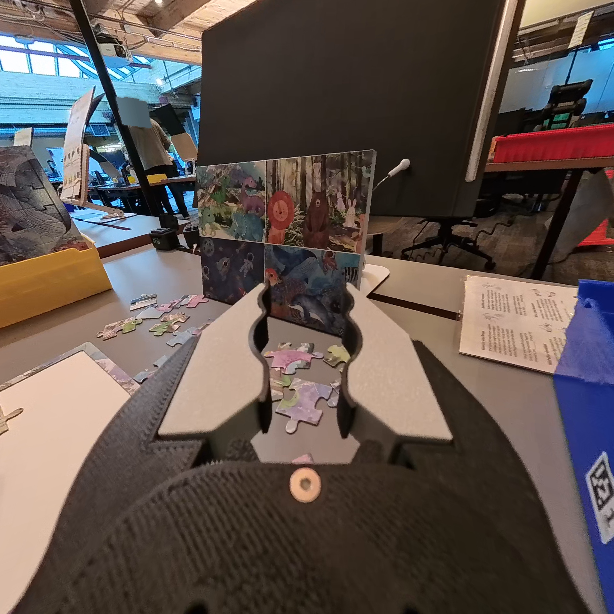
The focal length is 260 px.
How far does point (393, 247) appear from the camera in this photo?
253.7 cm

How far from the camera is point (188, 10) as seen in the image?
4.54m

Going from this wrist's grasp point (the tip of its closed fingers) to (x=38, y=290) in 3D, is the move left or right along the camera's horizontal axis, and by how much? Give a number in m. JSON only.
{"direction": "left", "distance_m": 0.492}

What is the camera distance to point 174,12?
468.2 cm

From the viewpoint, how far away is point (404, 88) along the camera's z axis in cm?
28.1

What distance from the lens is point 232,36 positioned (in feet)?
1.32

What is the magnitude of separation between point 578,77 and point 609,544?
21.781 feet

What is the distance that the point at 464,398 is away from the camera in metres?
0.07

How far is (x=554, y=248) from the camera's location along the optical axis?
5.554ft

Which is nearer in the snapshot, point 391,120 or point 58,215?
point 391,120

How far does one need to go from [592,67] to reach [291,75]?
21.591 ft

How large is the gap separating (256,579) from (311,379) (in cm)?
25.4

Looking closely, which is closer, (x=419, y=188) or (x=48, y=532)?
(x=48, y=532)

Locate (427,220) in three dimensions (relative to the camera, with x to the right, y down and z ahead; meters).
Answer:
(0.900, -0.651, 1.931)

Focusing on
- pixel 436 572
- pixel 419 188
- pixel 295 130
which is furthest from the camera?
pixel 295 130

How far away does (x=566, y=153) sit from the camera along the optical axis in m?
1.07

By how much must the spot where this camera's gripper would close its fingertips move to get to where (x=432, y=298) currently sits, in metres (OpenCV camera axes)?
(0.198, 0.001, 0.253)

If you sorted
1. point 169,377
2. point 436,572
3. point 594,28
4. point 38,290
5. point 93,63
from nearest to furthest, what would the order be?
1. point 436,572
2. point 169,377
3. point 38,290
4. point 93,63
5. point 594,28

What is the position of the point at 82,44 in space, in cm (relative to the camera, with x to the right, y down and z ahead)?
(-396.2, -463.3, 454.3)

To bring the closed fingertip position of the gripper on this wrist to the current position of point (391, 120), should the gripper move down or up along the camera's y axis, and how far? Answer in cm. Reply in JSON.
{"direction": "up", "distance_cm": 19.7}

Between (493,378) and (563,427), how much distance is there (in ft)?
0.20

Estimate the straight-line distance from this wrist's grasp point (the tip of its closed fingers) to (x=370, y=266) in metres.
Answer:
0.40

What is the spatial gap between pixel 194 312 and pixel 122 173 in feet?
15.78

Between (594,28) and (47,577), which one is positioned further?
(594,28)

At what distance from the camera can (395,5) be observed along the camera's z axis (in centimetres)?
27.5

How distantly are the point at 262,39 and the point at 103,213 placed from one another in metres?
1.46

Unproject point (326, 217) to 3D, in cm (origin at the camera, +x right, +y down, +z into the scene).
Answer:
(2.4, -11.0, 31.9)
